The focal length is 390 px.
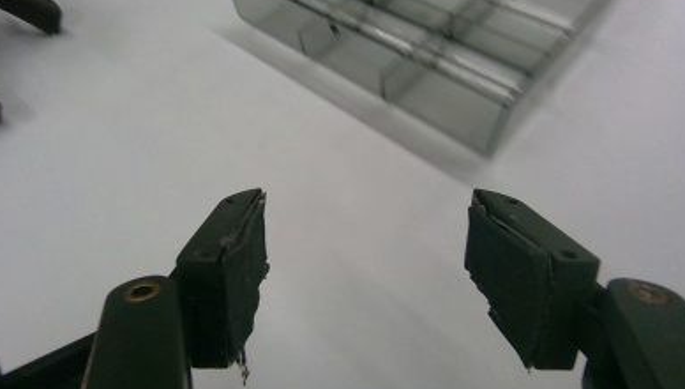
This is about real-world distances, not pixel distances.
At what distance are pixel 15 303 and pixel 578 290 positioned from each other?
22.0 cm

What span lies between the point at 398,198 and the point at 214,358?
5.02 inches

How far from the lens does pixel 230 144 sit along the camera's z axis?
20.9cm

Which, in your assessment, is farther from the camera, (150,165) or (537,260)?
(150,165)

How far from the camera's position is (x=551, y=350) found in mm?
73

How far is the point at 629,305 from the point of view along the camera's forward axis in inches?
2.43

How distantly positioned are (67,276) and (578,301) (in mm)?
202

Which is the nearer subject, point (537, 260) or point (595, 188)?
point (537, 260)

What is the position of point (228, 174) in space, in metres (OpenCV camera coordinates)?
(-0.060, -0.011, 0.199)

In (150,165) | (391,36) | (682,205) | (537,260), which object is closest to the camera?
(537,260)

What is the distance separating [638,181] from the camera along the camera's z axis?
18.0 centimetres

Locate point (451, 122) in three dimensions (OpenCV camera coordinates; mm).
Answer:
(58, -38, 205)

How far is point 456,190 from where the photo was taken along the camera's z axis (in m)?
0.185

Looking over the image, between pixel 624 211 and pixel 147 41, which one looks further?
pixel 147 41

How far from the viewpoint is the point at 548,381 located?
0.467 ft

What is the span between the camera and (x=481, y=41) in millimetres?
232

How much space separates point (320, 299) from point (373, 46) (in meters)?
0.158

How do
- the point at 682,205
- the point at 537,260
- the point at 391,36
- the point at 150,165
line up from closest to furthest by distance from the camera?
1. the point at 537,260
2. the point at 682,205
3. the point at 150,165
4. the point at 391,36

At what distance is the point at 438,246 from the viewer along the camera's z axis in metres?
0.171

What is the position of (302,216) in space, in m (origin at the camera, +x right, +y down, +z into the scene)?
(-0.019, 0.011, 0.183)

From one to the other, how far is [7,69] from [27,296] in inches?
7.06

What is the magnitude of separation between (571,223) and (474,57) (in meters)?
0.110

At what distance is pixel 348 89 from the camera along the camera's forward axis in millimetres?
224
